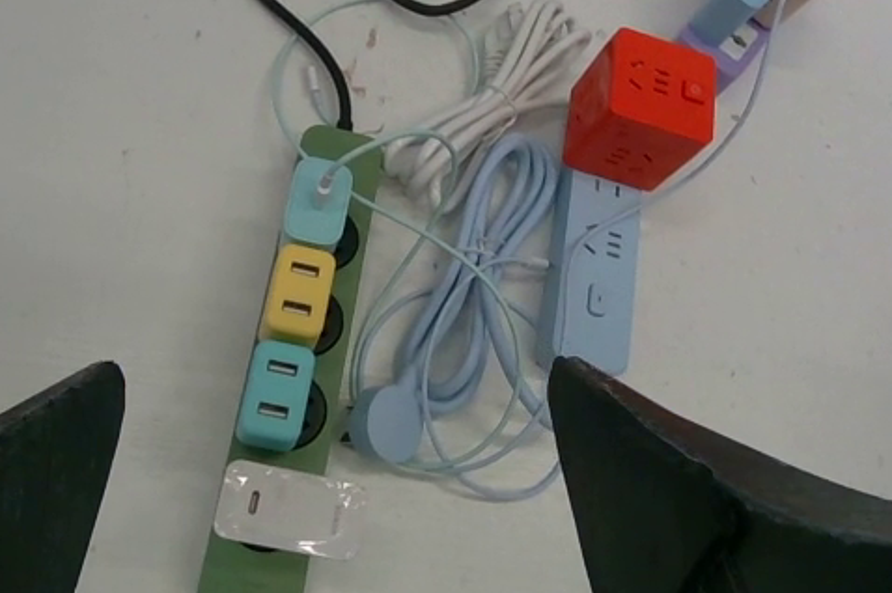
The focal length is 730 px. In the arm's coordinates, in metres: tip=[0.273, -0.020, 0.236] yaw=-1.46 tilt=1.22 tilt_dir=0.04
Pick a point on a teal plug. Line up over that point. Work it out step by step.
Teal plug: at (273, 401)
Spot straight below the gripper: (285, 450)
Gap right in the image ≈ -0.007 m
Gap up in the image ≈ 0.018 m
Image right, in the arm's axes = (cos(yaw), sin(yaw)) = (cos(-1.46), sin(-1.46)) = (0.111, -0.994)
Image up, in the arm's axes = (-sin(yaw), cos(yaw)) = (0.994, 0.111)
Move = gap right × image right + gap up × image up = -0.007 × (0.111, -0.994) + 0.018 × (0.994, 0.111) = (0.017, 0.009) m
New position = tip + move = (0.273, -0.020) + (0.017, 0.009) = (0.290, -0.011) m
Distance to move = √(0.017² + 0.009²) = 0.019 m
Lined up before the move (within 0.02 m)? 0.019 < 0.02, so yes
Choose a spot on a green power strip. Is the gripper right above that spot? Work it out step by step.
Green power strip: at (250, 588)
Spot straight below the gripper: (285, 450)
Gap right in the image ≈ -0.011 m
Gap up in the image ≈ -0.055 m
Image right, in the arm's axes = (cos(yaw), sin(yaw)) = (cos(-1.46), sin(-1.46)) = (0.111, -0.994)
Image up, in the arm's axes = (-sin(yaw), cos(yaw)) = (0.994, 0.111)
Move = gap right × image right + gap up × image up = -0.011 × (0.111, -0.994) + (-0.055) × (0.994, 0.111) = (-0.056, 0.005) m
New position = tip + move = (0.273, -0.020) + (-0.056, 0.005) = (0.217, -0.015) m
Distance to move = √((-0.056)² + 0.005²) = 0.056 m
Lined up (within 0.02 m)? 0.056 ≥ 0.02, so no
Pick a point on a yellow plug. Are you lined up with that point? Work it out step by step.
Yellow plug: at (301, 284)
Spot straight below the gripper: (285, 450)
Gap right in the image ≈ 0.004 m
Gap up in the image ≈ 0.068 m
Image right, in the arm's axes = (cos(yaw), sin(yaw)) = (cos(-1.46), sin(-1.46)) = (0.111, -0.994)
Image up, in the arm's axes = (-sin(yaw), cos(yaw)) = (0.994, 0.111)
Move = gap right × image right + gap up × image up = 0.004 × (0.111, -0.994) + 0.068 × (0.994, 0.111) = (0.068, 0.004) m
New position = tip + move = (0.273, -0.020) + (0.068, 0.004) = (0.341, -0.016) m
Distance to move = √(0.068² + 0.004²) = 0.068 m
Lined up (within 0.02 m)? 0.068 ≥ 0.02, so no
